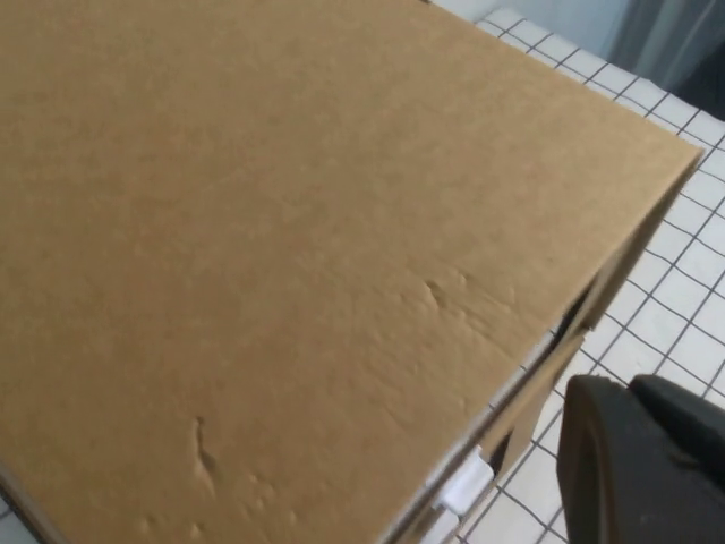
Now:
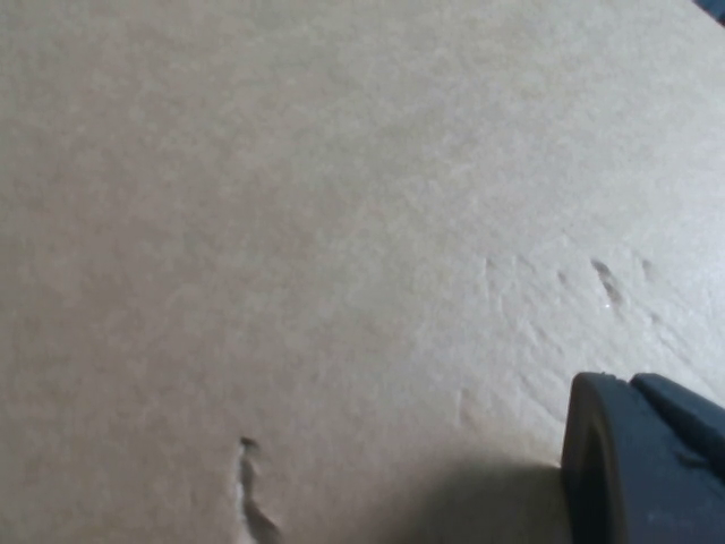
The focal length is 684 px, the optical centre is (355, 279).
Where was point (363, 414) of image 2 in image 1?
[265, 397]
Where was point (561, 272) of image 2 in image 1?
[402, 294]
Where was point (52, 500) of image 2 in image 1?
[105, 456]
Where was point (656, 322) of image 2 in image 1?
[469, 314]
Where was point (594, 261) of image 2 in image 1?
[428, 282]
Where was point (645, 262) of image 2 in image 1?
[467, 276]
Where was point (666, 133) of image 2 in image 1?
[500, 177]
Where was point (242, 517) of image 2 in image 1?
[197, 455]
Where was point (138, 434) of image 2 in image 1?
[143, 422]
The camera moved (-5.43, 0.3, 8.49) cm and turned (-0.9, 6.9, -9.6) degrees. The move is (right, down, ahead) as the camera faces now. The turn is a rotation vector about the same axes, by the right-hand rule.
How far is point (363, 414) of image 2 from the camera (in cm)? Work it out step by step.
Same point in image 1: (265, 397)
Lens distortion: small
Without the rotation = (265, 397) rotated by (0.9, -6.9, 9.6) degrees = (162, 365)
Shift in x = 162 - 363 = -201 px
Pixels from centre = 162 - 355 = -193 px
Depth = (focal length * move right - pixels from centre * move ahead) / shift = (684 * (-5.43) - (-193) * 8.49) / (-201) = (-3714.12 - (-1638.57)) / (-201) = -2075.55 / (-201) = 10.3 cm
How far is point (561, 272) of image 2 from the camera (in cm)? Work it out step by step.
Same point in image 1: (402, 294)
Lens distortion: small
Without the rotation = (402, 294) rotated by (0.9, -6.9, 9.6) degrees = (318, 284)
Shift in x = 318 - 561 = -243 px
Pixels from centre = 318 - 355 = -37 px
Depth = (focal length * move right - pixels from centre * move ahead) / shift = (684 * (-5.43) - (-37) * 8.49) / (-243) = (-3714.12 - (-314.13)) / (-243) = -3399.99 / (-243) = 14.0 cm
